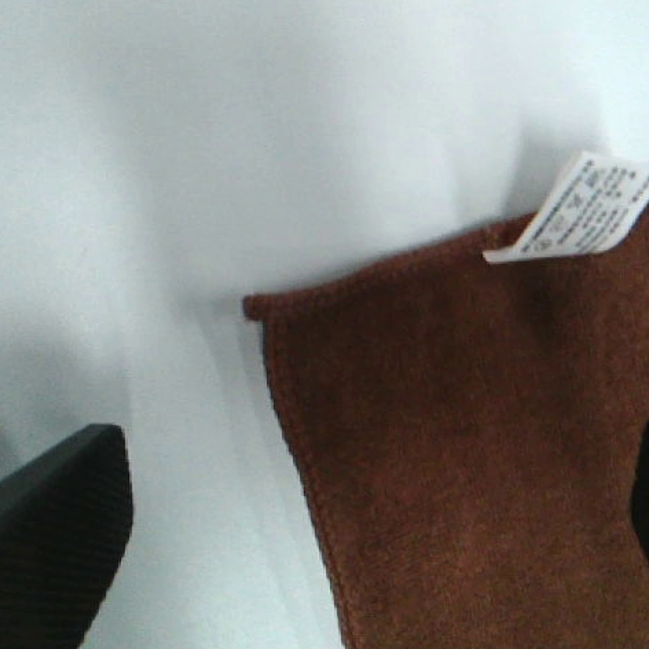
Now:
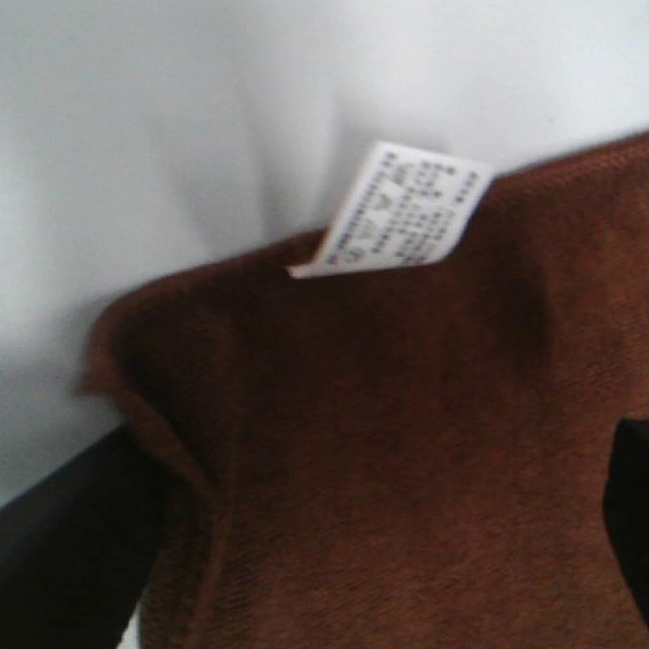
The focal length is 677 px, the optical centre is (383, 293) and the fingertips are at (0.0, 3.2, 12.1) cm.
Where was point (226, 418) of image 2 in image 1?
[428, 379]
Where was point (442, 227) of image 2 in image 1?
[616, 222]
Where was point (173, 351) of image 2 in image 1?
[389, 320]
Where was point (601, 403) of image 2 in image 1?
out of view
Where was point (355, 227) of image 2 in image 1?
[549, 222]
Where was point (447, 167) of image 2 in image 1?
[631, 171]
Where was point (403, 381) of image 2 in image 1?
[574, 354]
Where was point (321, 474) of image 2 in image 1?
[506, 431]
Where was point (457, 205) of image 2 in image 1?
[631, 203]
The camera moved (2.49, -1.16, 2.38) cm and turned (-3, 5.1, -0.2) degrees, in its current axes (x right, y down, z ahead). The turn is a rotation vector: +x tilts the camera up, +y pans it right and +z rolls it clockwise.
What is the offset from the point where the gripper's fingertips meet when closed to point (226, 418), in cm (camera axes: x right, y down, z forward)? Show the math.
Match in image 1: (428, 379)
Lens distortion: small
With the camera's turn undone = (428, 379) rotated by (3, -5.1, 0.2) degrees = (367, 343)
Disparity in x = 367 - 226 = 141 px
Pixels from centre = 367 - 383 = -16 px
Depth = (focal length × move right - pixels from centre × move ahead) / disparity = (677 × 2.49 - (-16) × 2.38) / 141 = (1685.73 - (-38.08)) / 141 = 1723.81 / 141 = 12.2 cm
Right of the camera = (x - centre x) × depth / focal length = (226 - 383) × 12.2 / 677 = -2.8 cm
Down from the camera = (y - centre y) × depth / focal length = (418 - 293) × 12.2 / 677 = 2.3 cm
From the fingertips = (right, down, depth) - fingertips = (-2.8, 2.3, 12.2) - (0.0, 3.2, 12.1) = (-2.8, -0.9, 0.1) cm
Between the fingers? maybe
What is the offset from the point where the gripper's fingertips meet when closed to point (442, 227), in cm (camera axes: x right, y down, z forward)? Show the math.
Match in image 1: (616, 222)
Lens distortion: small
With the camera's turn undone = (616, 222) rotated by (3, -5.1, 0.2) degrees = (552, 189)
Disparity in x = 552 - 442 = 110 px
Pixels from centre = 552 - 383 = 169 px
Depth = (focal length × move right - pixels from centre × move ahead) / disparity = (677 × 2.49 - 169 × 2.38) / 110 = (1685.73 - 402.22) / 110 = 1283.51 / 110 = 11.7 cm
Right of the camera = (x - centre x) × depth / focal length = (442 - 383) × 11.7 / 677 = 1.0 cm
Down from the camera = (y - centre y) × depth / focal length = (227 - 293) × 11.7 / 677 = -1.1 cm
From the fingertips = (right, down, depth) - fingertips = (1.0, -1.1, 11.7) - (0.0, 3.2, 12.1) = (1.0, -4.3, -0.4) cm
Between the fingers? no
